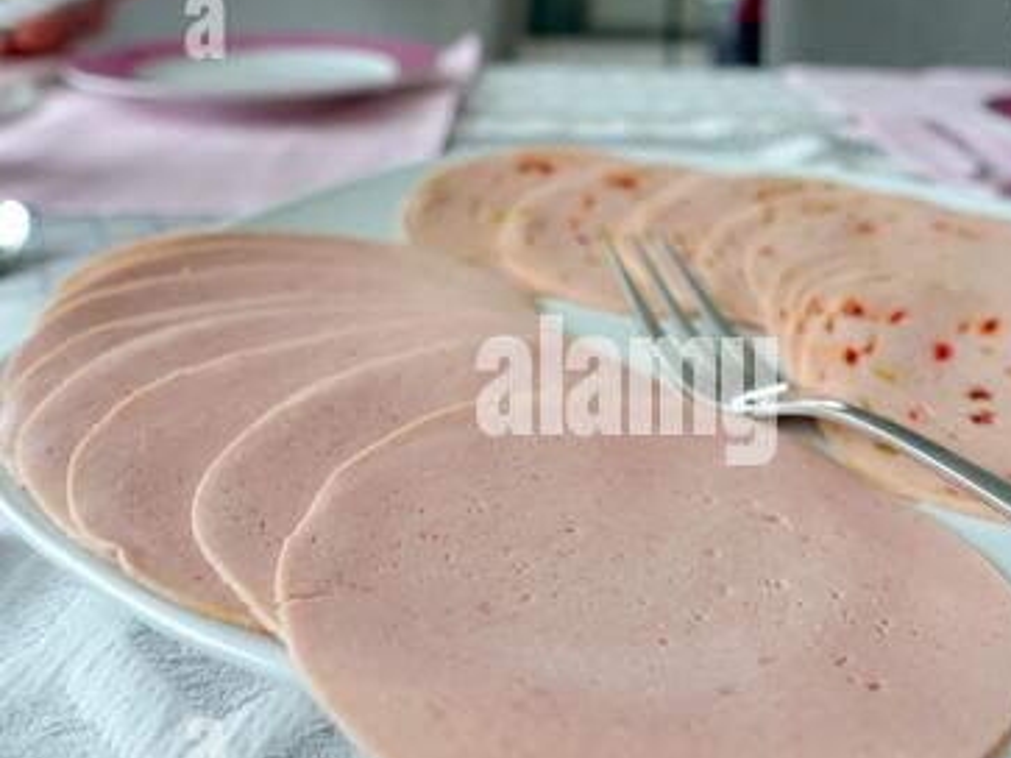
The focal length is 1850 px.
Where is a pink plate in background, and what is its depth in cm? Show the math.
Location: (257, 71)
Opposite edges: (65, 76), (438, 59)
Span in the image = sqrt((438 - 65)**2 + (76 - 59)**2) = 373 px
Actual span ~ 19.5 cm
Distance from the camera = focal length * actual span / span in the image = 1850 * 19.5 / 373 = 96.7 cm
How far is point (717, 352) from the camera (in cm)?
65.0
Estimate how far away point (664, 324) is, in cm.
68.3
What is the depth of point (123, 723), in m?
0.540
